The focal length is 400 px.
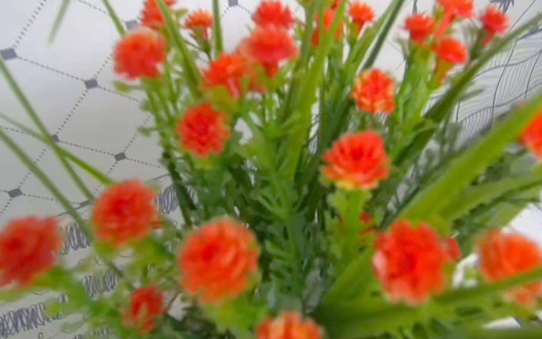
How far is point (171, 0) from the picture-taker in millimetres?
270

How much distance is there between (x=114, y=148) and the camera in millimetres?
305

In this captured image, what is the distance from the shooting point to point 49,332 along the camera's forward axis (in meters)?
0.36

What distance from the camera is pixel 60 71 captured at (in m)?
0.27

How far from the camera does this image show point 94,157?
30.1 centimetres

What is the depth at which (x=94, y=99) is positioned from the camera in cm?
28.1

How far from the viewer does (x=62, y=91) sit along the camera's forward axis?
0.27 metres

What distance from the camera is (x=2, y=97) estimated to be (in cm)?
25.8
